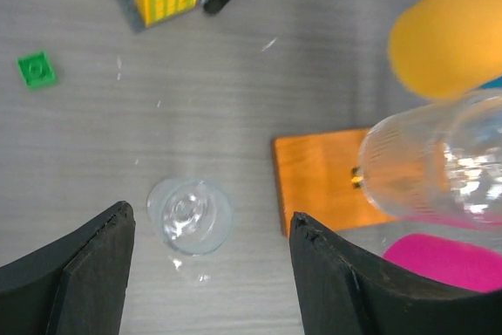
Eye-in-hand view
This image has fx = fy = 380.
how far forward must the claw go to be level with the green block at [37, 69]
I need it in centimeters.
27.1 centimetres
Lateral offset, tool tip to the green block at [37, 69] in centimeters?
19.8 centimetres to the left
